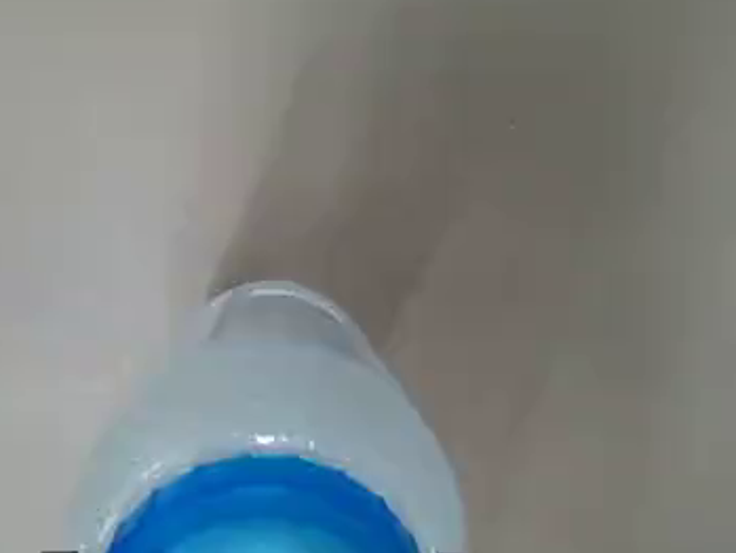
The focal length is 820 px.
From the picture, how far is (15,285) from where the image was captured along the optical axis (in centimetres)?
30.9

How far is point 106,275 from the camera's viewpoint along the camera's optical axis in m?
0.313

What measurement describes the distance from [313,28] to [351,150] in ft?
0.157

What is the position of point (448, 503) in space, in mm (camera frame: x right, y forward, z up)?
(17, 178, -50)

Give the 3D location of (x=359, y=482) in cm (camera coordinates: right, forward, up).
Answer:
(-0.2, 15.0, -3.8)

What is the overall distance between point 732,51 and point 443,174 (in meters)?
0.122

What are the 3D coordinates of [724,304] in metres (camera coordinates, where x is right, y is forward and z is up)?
(0.144, 0.344, -0.012)

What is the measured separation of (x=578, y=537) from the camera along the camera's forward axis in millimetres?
349

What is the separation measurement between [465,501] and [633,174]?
14.8 centimetres

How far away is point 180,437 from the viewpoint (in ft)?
0.511

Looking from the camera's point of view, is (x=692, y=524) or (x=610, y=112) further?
(x=692, y=524)

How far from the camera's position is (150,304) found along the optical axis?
1.037 feet

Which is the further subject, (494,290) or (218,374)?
(494,290)

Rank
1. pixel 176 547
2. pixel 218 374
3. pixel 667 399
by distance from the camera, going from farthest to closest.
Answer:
1. pixel 667 399
2. pixel 218 374
3. pixel 176 547

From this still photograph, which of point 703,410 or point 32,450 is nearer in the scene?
point 32,450

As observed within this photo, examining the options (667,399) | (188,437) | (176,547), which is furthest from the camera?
(667,399)

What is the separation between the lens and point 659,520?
0.352 metres

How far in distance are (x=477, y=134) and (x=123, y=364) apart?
166 mm

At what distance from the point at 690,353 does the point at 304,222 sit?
167mm

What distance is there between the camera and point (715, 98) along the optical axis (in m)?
0.335

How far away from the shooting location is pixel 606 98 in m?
0.329

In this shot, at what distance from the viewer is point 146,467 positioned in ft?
0.495

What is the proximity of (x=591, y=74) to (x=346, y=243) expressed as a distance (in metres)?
0.115
